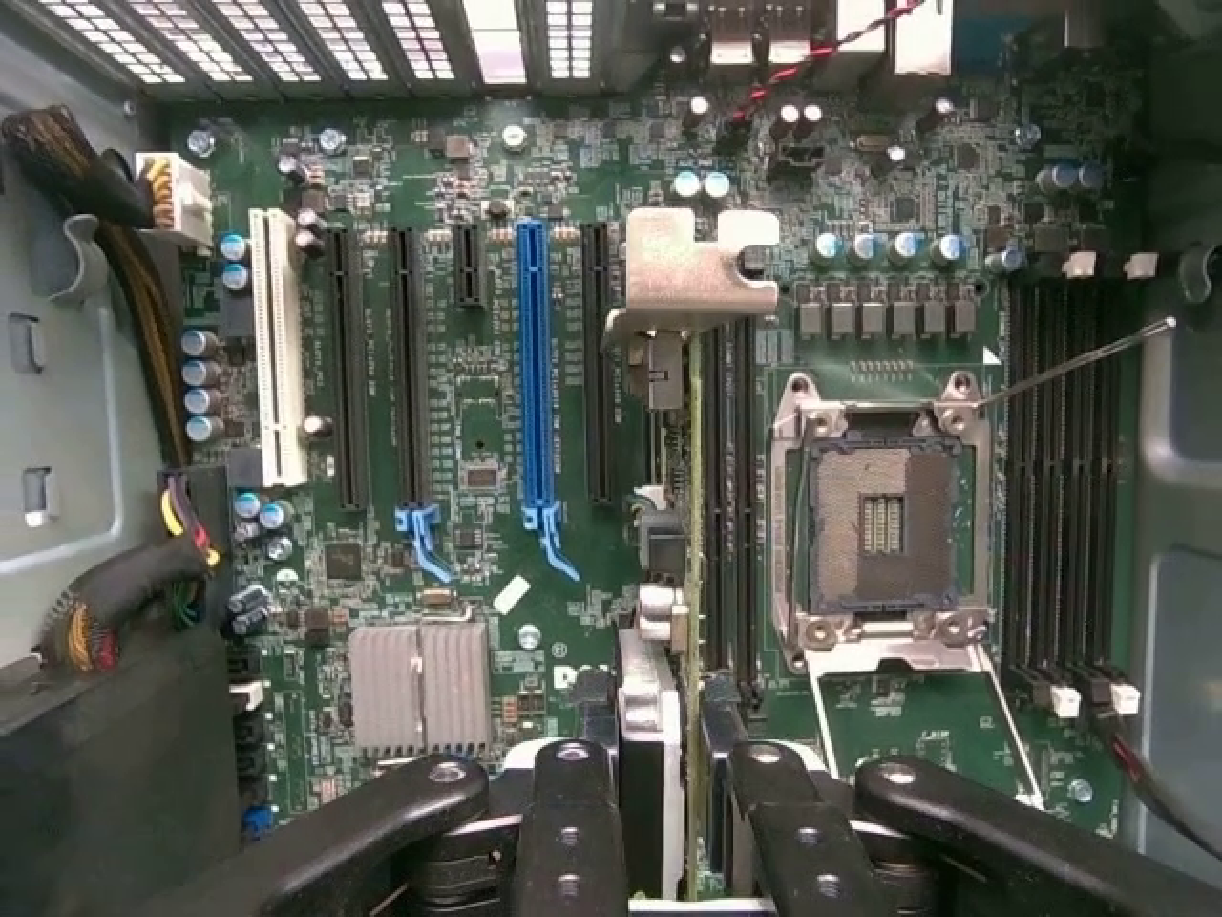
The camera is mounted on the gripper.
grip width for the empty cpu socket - 3.0 inches.
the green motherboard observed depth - 10.0 inches.
